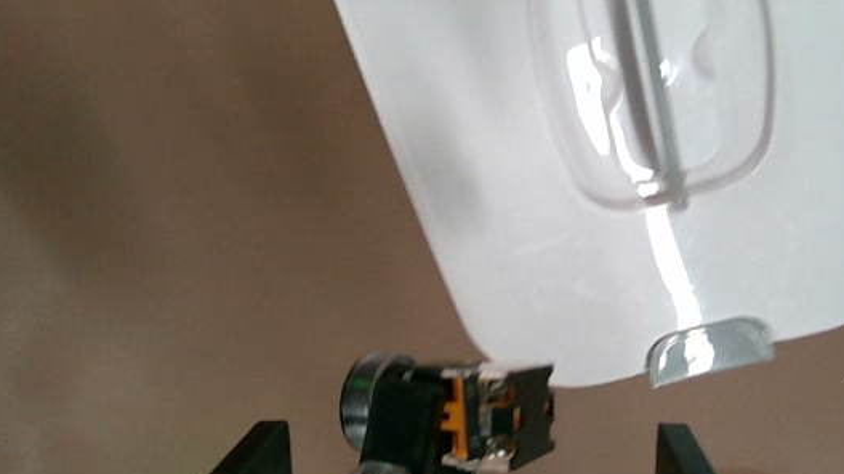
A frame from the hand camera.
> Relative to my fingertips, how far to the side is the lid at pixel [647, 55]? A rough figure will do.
7 cm to the right.
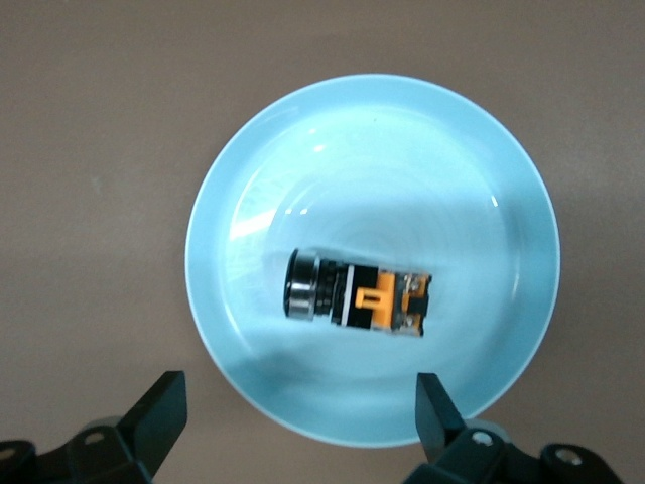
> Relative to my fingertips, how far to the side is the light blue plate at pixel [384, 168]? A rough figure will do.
4 cm to the right.
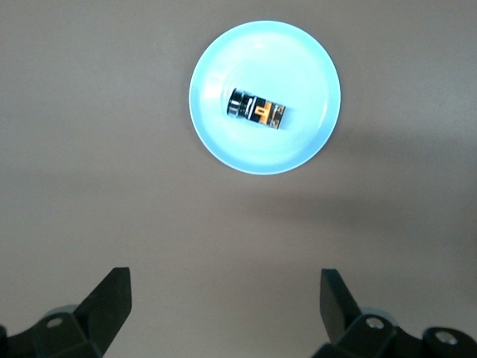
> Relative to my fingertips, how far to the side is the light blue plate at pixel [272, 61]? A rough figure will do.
4 cm to the right.
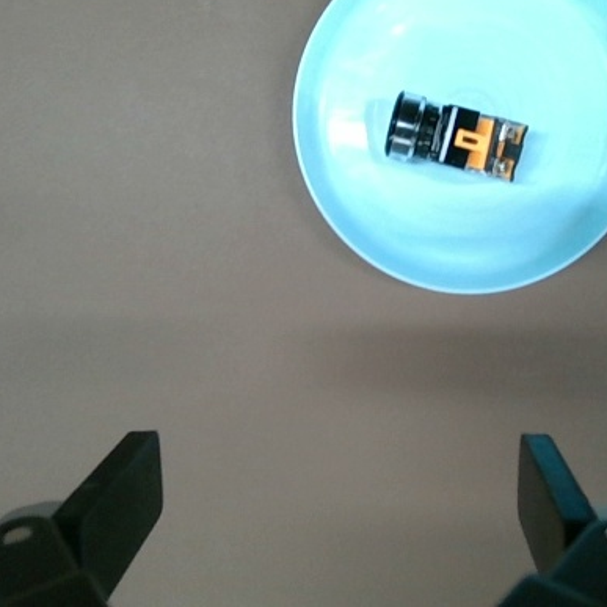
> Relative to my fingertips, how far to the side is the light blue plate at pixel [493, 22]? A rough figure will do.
7 cm to the right.
